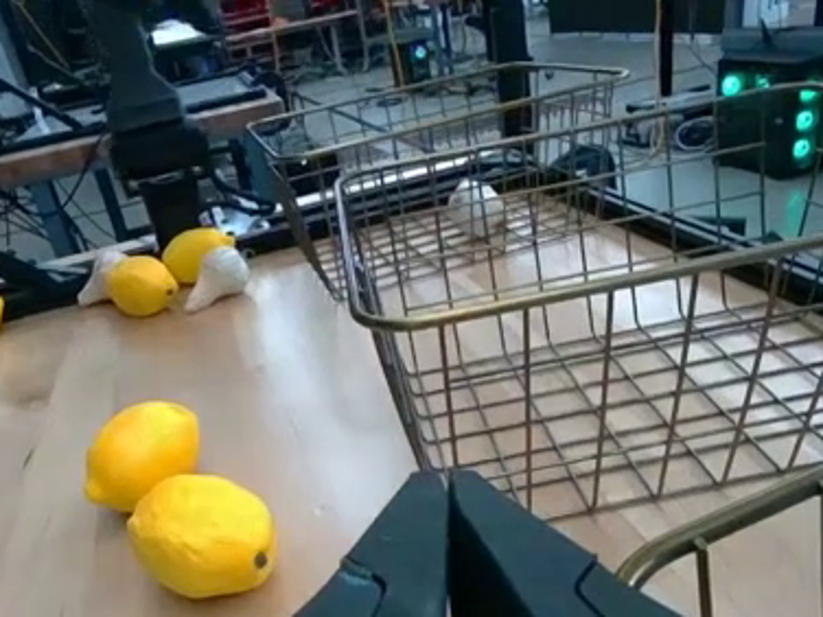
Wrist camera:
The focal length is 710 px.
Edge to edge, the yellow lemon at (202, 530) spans 2.4 inches.
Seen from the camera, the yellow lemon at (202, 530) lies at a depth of 11.3 inches.
